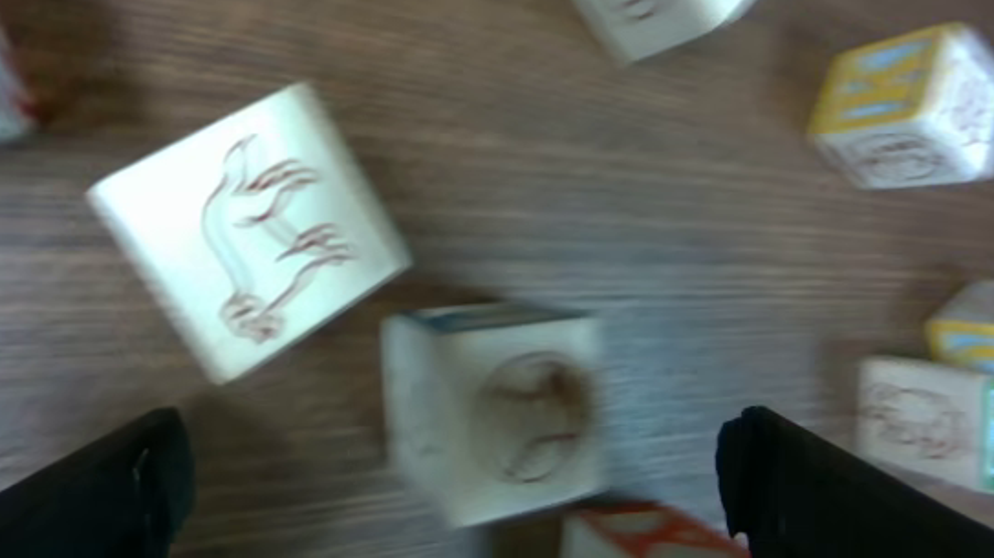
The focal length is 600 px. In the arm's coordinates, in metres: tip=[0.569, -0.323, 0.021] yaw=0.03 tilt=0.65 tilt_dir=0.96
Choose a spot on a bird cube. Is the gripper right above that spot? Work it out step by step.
Bird cube: at (912, 128)
Going straight down, the gripper lands at: (460, 440)
Gap right in the picture ≈ 0.126 m
Gap up in the picture ≈ 0.064 m
Picture right, in the arm's axes = (cos(yaw), sin(yaw)) = (cos(0.03), sin(0.03)) = (1.000, 0.030)
Picture up, in the arm's axes = (-sin(yaw), cos(yaw)) = (-0.030, 1.000)
Move = gap right × picture right + gap up × picture up = 0.126 × (1.000, 0.030) + 0.064 × (-0.030, 1.000) = (0.124, 0.068) m
Target = tip + move = (0.569, -0.323) + (0.124, 0.068) = (0.693, -0.255) m
Length of the move = √(0.124² + 0.068²) = 0.141 m
Lined up (within 0.02 m)? 0.141 ≥ 0.02, so no
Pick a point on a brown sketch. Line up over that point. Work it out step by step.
Brown sketch: at (246, 209)
Going straight down, the gripper lands at: (460, 440)
Gap right in the picture ≈ -0.034 m
Gap up in the picture ≈ 0.036 m
Picture right, in the arm's axes = (cos(yaw), sin(yaw)) = (cos(0.03), sin(0.03)) = (1.000, 0.030)
Picture up, in the arm's axes = (-sin(yaw), cos(yaw)) = (-0.030, 1.000)
Move = gap right × picture right + gap up × picture up = -0.034 × (1.000, 0.030) + 0.036 × (-0.030, 1.000) = (-0.035, 0.035) m
Target = tip + move = (0.569, -0.323) + (-0.035, 0.035) = (0.534, -0.288) m
Length of the move = √((-0.035)² + 0.035²) = 0.049 m
Already lined up (within 0.02 m)? 0.049 ≥ 0.02, so no
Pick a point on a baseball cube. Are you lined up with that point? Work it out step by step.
Baseball cube: at (949, 419)
Going straight down, the gripper lands at: (460, 440)
Gap right in the picture ≈ 0.146 m
Gap up in the picture ≈ -0.012 m (measured parallel to the ground, though from here the point appears above the landing spot)
Picture right, in the arm's axes = (cos(yaw), sin(yaw)) = (cos(0.03), sin(0.03)) = (1.000, 0.030)
Picture up, in the arm's axes = (-sin(yaw), cos(yaw)) = (-0.030, 1.000)
Move = gap right × picture right + gap up × picture up = 0.146 × (1.000, 0.030) + (-0.012) × (-0.030, 1.000) = (0.146, -0.008) m
Target = tip + move = (0.569, -0.323) + (0.146, -0.008) = (0.715, -0.331) m
Length of the move = √(0.146² + (-0.008)²) = 0.146 m
Lined up (within 0.02 m)? 0.146 ≥ 0.02, so no
